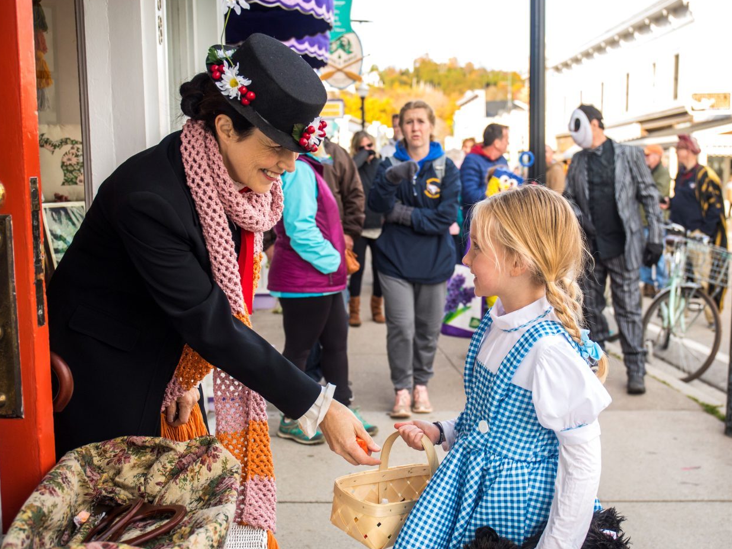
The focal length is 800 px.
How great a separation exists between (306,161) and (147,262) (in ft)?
9.07

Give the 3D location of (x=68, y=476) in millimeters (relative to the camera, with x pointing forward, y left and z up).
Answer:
(1735, 638, -435)

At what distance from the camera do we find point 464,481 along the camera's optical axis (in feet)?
7.14

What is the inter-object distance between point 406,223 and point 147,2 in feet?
8.06

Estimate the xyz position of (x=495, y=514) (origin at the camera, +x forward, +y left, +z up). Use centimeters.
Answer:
(211, -34, -64)

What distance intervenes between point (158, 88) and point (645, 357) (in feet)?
15.9

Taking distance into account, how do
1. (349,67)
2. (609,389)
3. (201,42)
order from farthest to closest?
1. (349,67)
2. (609,389)
3. (201,42)

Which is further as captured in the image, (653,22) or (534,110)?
(653,22)

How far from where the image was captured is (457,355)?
7275mm

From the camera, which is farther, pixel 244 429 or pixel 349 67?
pixel 349 67

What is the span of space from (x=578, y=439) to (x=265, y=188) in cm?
107

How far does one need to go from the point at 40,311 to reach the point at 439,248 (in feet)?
13.3

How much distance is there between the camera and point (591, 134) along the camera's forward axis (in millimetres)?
6128

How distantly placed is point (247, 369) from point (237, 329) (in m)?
0.10

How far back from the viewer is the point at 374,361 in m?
6.96

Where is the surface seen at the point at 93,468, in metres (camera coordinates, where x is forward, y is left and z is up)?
(1.85, 0.62, -0.45)

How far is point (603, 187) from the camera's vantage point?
6162 mm

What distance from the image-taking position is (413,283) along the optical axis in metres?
5.44

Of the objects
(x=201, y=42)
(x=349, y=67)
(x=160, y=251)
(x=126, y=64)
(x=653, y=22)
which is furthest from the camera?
(x=653, y=22)

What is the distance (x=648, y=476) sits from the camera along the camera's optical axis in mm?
4463

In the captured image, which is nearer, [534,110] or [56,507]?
[56,507]

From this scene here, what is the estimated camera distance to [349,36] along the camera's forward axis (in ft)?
37.4

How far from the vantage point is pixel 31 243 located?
1560mm
